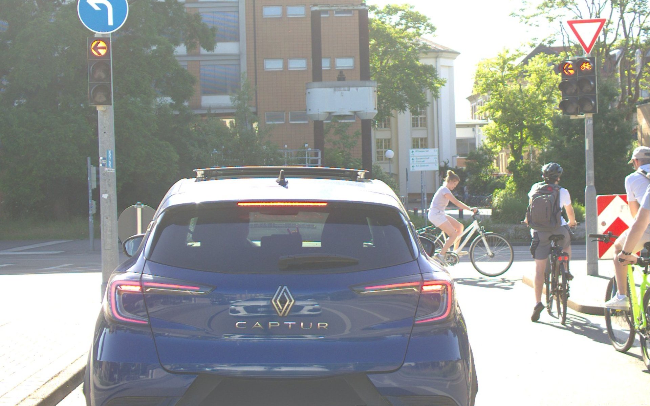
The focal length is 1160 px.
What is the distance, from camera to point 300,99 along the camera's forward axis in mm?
79523

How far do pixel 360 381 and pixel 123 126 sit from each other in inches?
1916

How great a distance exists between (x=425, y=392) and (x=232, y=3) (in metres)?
76.2

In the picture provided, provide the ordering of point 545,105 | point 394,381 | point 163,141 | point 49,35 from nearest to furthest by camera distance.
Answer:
point 394,381
point 49,35
point 163,141
point 545,105

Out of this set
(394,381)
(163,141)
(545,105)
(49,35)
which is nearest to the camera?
(394,381)

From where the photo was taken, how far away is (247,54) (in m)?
79.4

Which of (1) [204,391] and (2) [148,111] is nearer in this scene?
(1) [204,391]

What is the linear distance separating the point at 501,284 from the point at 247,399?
42.2 feet

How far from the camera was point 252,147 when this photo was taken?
41157 millimetres

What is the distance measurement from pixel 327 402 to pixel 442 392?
1.60 feet

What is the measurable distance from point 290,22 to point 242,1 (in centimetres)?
362

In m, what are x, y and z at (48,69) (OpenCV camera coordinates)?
(-11.96, -5.63, 50.62)

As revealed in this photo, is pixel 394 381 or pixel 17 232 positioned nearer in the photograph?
pixel 394 381

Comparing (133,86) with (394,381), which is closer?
(394,381)

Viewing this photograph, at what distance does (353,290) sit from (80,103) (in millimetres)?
49037

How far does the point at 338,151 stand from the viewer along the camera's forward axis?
63.8 metres

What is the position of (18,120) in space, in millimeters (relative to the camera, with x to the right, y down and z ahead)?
(-13127, -3351, 50031)

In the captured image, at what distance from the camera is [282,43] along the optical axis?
261ft

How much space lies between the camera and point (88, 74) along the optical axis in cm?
5324

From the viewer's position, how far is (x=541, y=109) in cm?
7583

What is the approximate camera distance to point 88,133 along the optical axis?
51298 millimetres

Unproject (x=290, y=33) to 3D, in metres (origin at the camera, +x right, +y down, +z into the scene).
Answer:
(-2.21, -11.28, 79.49)

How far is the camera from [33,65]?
5064 centimetres
